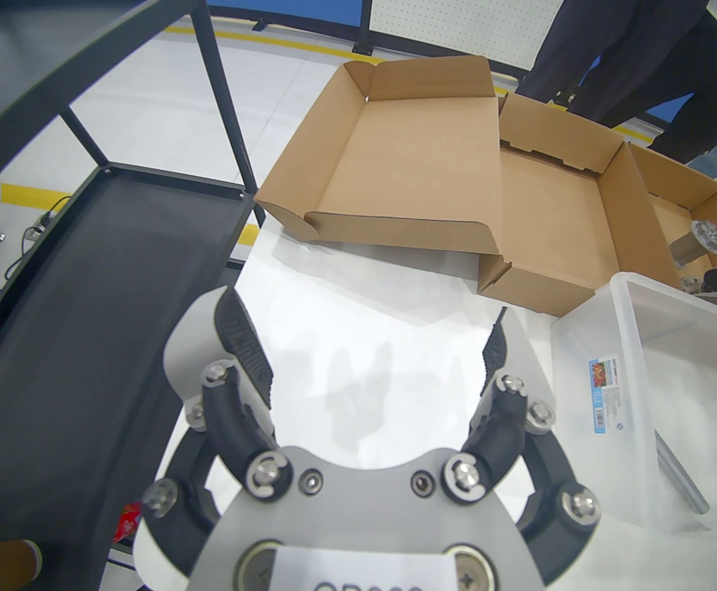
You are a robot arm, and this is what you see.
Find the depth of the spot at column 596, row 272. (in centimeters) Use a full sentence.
The z-distance from the camera to the spot at column 596, row 272 is 33.5 cm.

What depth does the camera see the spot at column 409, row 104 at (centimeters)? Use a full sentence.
The range from the camera to the spot at column 409, row 104 is 39.5 cm.

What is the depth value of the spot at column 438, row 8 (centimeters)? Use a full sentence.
The spot at column 438, row 8 is at a depth of 131.2 cm.

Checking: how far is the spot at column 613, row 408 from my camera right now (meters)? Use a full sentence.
Relative to the camera, the spot at column 613, row 408 sits at a depth of 0.189 m.

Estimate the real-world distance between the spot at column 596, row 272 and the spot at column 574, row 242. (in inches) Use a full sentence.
The spot at column 574, row 242 lies at a distance from the spot at column 596, row 272 of about 1.9 in.

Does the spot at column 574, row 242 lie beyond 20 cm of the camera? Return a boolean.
true

